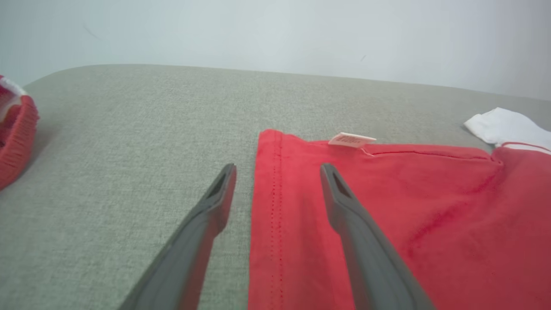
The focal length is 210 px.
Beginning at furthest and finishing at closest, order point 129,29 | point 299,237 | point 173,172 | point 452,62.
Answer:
point 452,62 > point 129,29 > point 173,172 > point 299,237

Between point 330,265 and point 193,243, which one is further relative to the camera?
point 330,265

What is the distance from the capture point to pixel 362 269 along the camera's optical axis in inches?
2.48

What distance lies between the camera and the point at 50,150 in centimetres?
16.0

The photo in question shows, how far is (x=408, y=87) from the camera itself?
33.6cm

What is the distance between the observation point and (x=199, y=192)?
0.473ft

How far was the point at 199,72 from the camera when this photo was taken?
29.9 cm

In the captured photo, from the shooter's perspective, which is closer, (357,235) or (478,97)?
(357,235)

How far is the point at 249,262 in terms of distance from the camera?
116mm

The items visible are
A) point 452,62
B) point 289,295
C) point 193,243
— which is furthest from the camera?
point 452,62

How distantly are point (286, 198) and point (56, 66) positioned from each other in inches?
24.78

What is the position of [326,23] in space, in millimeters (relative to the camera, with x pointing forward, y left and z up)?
(427, -108, 297)

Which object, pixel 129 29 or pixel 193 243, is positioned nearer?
pixel 193 243

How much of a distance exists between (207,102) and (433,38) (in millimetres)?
537

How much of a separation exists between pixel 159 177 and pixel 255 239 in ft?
0.28

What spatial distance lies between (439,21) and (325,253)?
0.58 m

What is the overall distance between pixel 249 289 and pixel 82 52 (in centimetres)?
59.8

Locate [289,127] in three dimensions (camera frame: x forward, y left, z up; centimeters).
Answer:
(20.6, -1.4, 3.7)

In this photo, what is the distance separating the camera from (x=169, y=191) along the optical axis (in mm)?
143

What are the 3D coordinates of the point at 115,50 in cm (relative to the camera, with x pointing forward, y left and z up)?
(42.8, 34.4, 24.6)

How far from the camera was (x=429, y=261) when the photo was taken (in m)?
0.12

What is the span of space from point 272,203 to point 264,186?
0.047 ft

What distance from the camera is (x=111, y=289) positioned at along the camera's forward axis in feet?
0.34
